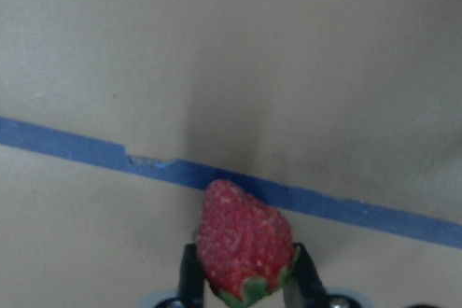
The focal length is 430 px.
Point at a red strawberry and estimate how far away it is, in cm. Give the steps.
Pixel: (245, 248)
Edges: (212, 289), (265, 204)
Apparent span = sqrt((265 - 212)**2 + (289 - 204)**2) = 100 px
Actual span ~ 3.0 cm
Distance from the camera = focal length * actual span / apparent span = 430 * 3.0 / 100 = 12.9 cm
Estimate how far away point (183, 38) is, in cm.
12.2
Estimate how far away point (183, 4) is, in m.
0.118
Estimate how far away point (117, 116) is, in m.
0.132
